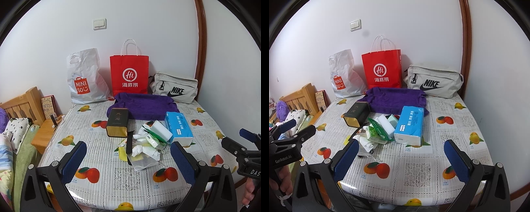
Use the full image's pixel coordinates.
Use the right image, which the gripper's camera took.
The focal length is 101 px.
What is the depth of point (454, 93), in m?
0.636
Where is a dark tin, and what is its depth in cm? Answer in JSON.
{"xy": [357, 114], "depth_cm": 39.6}
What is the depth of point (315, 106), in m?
0.818
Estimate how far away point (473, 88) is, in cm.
57.3
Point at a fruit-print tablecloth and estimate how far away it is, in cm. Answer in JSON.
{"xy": [447, 137], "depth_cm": 35.2}
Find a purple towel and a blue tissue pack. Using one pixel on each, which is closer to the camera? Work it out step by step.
Purple towel: at (394, 99), depth ≈ 58.2 cm
Blue tissue pack: at (410, 124), depth ≈ 34.0 cm
Compare the depths: 34.0 < 58.2
Closer to the camera: blue tissue pack
